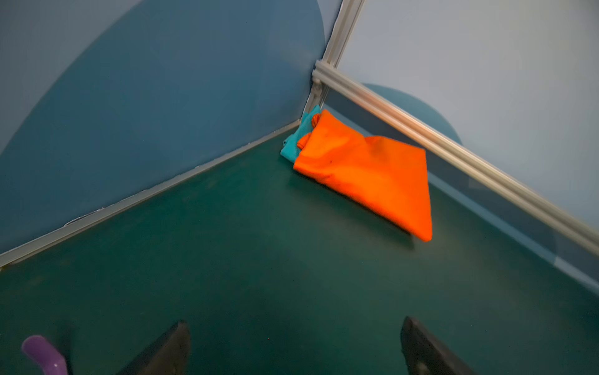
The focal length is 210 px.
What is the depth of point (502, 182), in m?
0.41
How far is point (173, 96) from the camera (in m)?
0.23
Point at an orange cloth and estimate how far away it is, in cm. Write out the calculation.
Pixel: (373, 168)
Edges: (310, 133), (429, 198)
Size in the image = sqrt((429 - 310)^2 + (198 - 133)^2) = 136 px
Actual size ≈ 21.0 cm
Depth = focal length * actual size / size in the image = 210 * 21.0 / 136 = 32.4 cm
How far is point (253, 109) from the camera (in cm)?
35.0
